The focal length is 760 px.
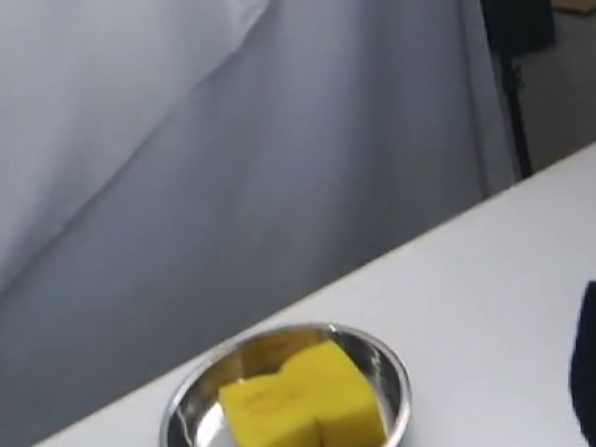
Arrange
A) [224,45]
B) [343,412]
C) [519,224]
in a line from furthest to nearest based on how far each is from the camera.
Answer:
[224,45]
[519,224]
[343,412]

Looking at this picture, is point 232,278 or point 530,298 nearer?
point 530,298

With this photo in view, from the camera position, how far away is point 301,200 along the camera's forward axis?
1417mm

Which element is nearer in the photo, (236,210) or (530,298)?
(530,298)

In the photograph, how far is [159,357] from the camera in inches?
53.67

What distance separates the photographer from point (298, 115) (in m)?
1.358

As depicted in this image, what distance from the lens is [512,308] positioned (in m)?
0.809

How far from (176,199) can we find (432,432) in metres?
0.709

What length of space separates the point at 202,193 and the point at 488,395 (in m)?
0.709

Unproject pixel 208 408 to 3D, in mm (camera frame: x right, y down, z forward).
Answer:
(-89, 184, 776)

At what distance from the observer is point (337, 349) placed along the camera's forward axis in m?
0.711

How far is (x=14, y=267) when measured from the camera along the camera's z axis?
3.831 ft

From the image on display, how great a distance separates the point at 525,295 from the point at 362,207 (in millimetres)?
690

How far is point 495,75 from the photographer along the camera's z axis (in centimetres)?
154.3

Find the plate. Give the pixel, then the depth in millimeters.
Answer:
(187, 446), 735 millimeters

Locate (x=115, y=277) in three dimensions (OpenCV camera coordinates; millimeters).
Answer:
(-304, 89, 1270)

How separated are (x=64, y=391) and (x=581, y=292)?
85.6 centimetres

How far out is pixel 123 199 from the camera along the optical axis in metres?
1.234
